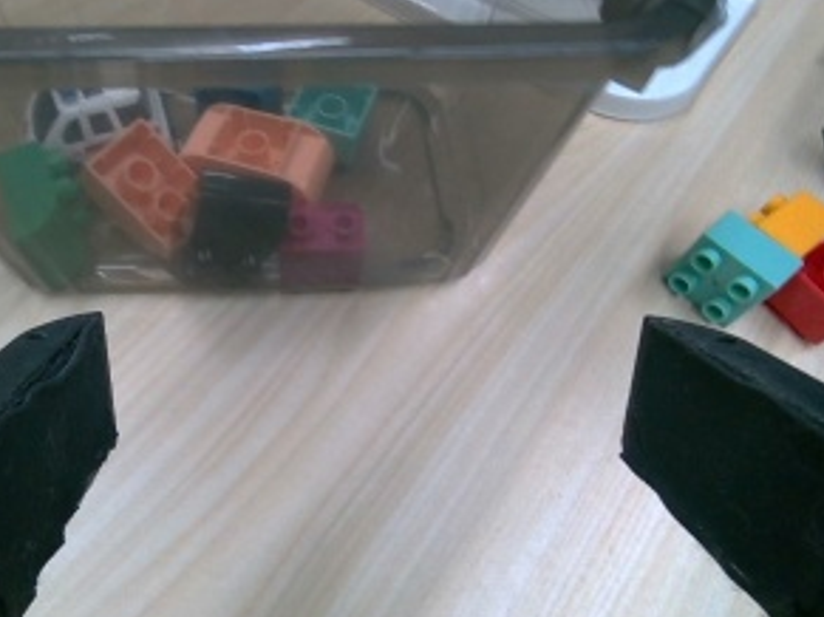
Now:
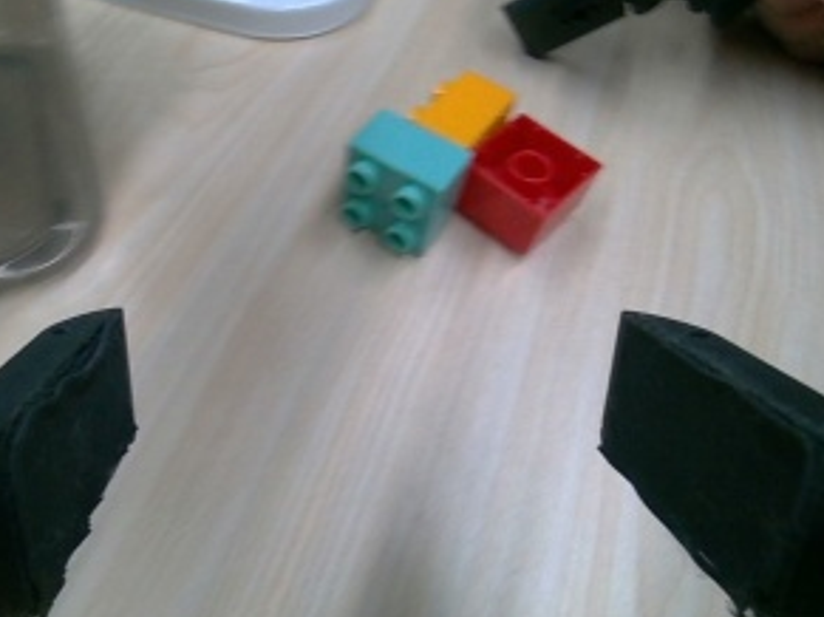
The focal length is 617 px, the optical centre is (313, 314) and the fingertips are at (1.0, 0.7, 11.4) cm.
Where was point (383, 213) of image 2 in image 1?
[708, 289]
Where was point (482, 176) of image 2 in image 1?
[802, 279]
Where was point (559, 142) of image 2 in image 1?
out of view
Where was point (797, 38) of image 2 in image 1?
out of view
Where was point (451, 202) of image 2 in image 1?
[766, 292]
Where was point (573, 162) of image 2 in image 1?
out of view
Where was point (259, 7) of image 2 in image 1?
[609, 91]
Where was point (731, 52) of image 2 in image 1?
out of view
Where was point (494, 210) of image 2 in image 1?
[795, 304]
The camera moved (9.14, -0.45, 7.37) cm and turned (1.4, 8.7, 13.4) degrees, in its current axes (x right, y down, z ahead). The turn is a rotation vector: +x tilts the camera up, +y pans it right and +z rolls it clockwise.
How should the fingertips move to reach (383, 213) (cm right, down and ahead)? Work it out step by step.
In image 1: (708, 289)
Lens distortion: small
Corrected for the turn = (708, 289) rotated by (-1.4, -8.7, -13.4) degrees = (574, 232)
Disparity in x = 574 - 383 = 191 px
Pixels from centre = 574 - 313 = 261 px
Depth = (focal length * move right - pixels from centre * move ahead) / disparity = (617 * 9.14 - 261 * 7.37) / 191 = (5639.38 - 1923.57) / 191 = 3715.81 / 191 = 19.5 cm
Right of the camera = (x - centre x) * depth / focal length = (383 - 313) * 19.5 / 617 = 2.2 cm
Down from the camera = (y - centre y) * depth / focal length = (213 - 314) * 19.5 / 617 = -3.2 cm
From the fingertips = (right, down, depth) - fingertips = (2.2, -3.2, 19.5) - (1.0, 0.7, 11.4) = (1.2, -3.9, 8.1) cm
Is that point where the fingertips would close? no
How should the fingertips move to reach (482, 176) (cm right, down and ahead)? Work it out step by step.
In image 1: (802, 279)
Lens distortion: small
Corrected for the turn = (802, 279) rotated by (-1.4, -8.7, -13.4) degrees = (648, 206)
Disparity in x = 648 - 482 = 166 px
Pixels from centre = 648 - 313 = 335 px
Depth = (focal length * move right - pixels from centre * move ahead) / disparity = (617 * 9.14 - 335 * 7.37) / 166 = (5639.38 - 2468.95) / 166 = 3170.43 / 166 = 19.1 cm
Right of the camera = (x - centre x) * depth / focal length = (482 - 313) * 19.1 / 617 = 5.2 cm
Down from the camera = (y - centre y) * depth / focal length = (176 - 314) * 19.1 / 617 = -4.3 cm
From the fingertips = (right, down, depth) - fingertips = (5.2, -4.3, 19.1) - (1.0, 0.7, 11.4) = (4.2, -5.0, 7.7) cm
Is that point where the fingertips would close? no
